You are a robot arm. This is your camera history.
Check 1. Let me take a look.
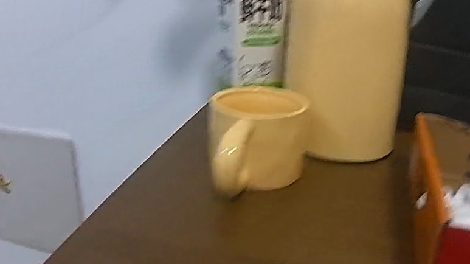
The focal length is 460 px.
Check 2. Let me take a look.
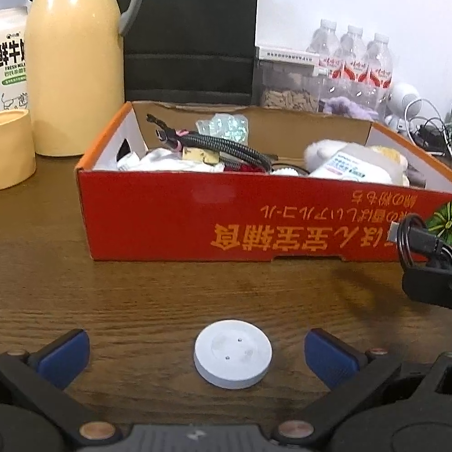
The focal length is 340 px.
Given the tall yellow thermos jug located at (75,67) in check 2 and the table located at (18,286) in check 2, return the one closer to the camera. table
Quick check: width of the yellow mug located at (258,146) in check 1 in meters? 0.099
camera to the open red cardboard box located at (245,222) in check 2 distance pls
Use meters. 0.225
